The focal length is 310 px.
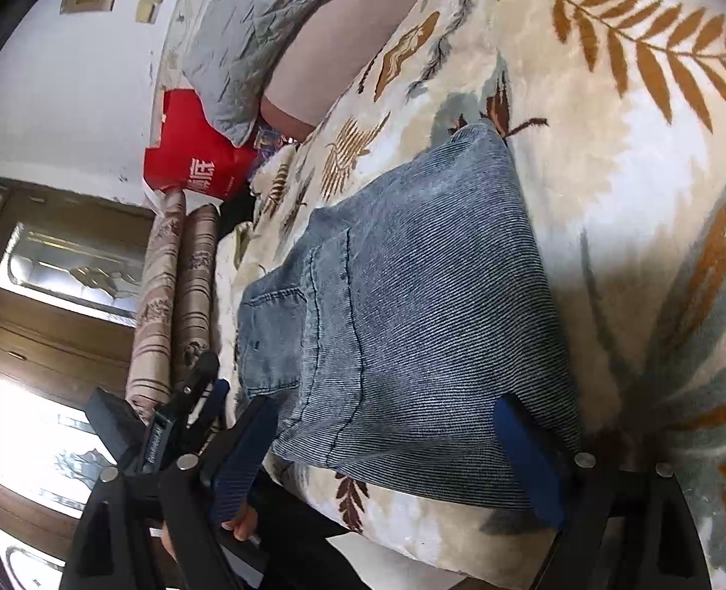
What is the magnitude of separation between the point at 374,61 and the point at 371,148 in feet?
0.908

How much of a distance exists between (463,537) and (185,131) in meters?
0.979

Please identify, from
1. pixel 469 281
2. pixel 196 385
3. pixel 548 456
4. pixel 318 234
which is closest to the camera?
pixel 548 456

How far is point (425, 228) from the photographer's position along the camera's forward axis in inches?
6.04

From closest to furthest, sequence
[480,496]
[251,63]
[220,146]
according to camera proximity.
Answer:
[480,496] → [251,63] → [220,146]

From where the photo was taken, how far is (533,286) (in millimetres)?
106

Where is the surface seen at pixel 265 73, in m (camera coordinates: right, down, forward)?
(-0.242, -0.533, 0.579)

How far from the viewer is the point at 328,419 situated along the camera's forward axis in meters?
0.201

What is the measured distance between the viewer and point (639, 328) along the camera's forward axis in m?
0.069

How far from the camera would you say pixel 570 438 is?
0.260 feet

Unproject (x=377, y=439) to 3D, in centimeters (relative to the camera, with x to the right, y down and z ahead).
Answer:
(0.7, 7.9, 15.7)

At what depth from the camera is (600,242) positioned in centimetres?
8.7

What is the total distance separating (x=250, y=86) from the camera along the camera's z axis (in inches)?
23.56

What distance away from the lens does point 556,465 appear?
2.43 inches

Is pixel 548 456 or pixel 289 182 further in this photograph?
pixel 289 182

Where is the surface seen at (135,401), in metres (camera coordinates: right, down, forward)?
(-0.490, 0.218, 0.500)

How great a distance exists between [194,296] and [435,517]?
768mm

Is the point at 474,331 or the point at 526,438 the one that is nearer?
the point at 526,438

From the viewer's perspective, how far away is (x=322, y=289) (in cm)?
24.4

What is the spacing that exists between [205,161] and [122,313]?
33.90 inches

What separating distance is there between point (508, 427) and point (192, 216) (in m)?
1.040

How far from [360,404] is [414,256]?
0.095m

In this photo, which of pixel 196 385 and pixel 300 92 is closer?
pixel 196 385
